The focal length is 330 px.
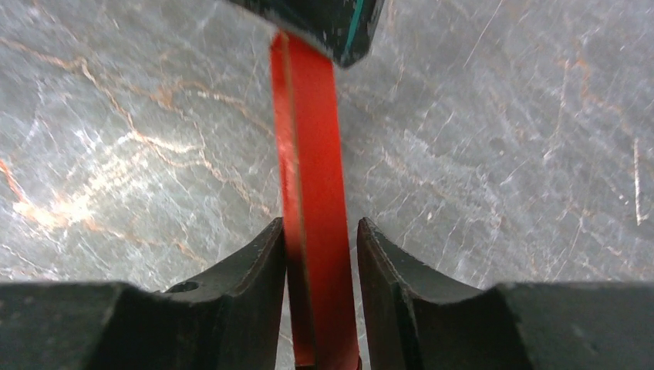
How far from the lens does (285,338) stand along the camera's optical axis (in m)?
0.20

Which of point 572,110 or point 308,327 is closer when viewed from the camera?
point 308,327

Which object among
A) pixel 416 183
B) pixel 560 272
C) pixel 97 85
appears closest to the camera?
pixel 97 85

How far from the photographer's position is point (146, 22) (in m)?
0.19

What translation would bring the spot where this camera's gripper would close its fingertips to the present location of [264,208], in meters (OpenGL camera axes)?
(-0.035, 0.003, -0.051)

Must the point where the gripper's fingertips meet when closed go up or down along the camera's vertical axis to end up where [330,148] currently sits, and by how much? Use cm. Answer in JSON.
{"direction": "up", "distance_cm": 3.1}

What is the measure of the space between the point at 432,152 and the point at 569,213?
123 mm

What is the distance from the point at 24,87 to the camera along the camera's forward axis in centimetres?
17.6

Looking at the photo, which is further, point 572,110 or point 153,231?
point 572,110

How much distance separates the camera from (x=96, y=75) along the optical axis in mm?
184

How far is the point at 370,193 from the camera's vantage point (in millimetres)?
216

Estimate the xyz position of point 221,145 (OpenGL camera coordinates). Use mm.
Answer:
(-61, 24, -197)

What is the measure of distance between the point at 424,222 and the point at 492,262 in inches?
2.37

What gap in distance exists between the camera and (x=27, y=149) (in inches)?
6.89

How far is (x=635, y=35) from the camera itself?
274 mm

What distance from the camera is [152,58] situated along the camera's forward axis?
7.51 inches

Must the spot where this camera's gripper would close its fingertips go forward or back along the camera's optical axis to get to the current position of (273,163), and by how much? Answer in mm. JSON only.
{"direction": "forward", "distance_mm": 54}

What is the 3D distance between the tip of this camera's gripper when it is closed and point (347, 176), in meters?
0.07

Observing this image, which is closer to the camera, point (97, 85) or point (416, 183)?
point (97, 85)

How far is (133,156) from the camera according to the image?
7.33 inches

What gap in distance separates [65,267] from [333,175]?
158 millimetres

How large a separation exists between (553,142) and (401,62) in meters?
0.13

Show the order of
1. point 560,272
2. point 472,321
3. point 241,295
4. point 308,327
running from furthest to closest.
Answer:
1. point 560,272
2. point 308,327
3. point 241,295
4. point 472,321

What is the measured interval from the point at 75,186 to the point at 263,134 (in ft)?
0.35

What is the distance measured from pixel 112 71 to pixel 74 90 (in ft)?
0.07

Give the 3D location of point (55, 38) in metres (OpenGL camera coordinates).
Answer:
(-0.147, 0.080, -0.180)

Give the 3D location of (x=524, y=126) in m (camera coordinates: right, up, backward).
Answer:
(0.147, 0.045, -0.245)
